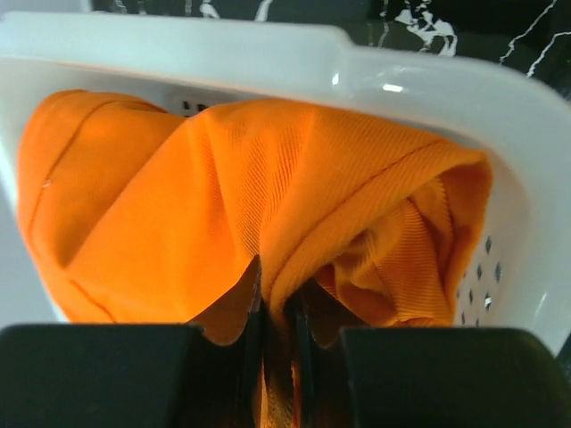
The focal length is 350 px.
- Which sits in front relative to the camera, the point at column 508, row 67 or the point at column 464, row 126?
= point at column 464, row 126
- depth check: the point at column 434, row 89 vs the point at column 149, row 209, which is farther
= point at column 149, row 209
- Which one's further back, the point at column 482, row 86 or the point at column 61, row 196?
= point at column 61, row 196
- Estimate the camera's range to the point at column 201, row 189. Answer in centimetres. Number only.
= 14.6
- So how far is the point at column 508, row 67 from the point at column 201, row 189 (centimetres)? Number only.
= 14.1
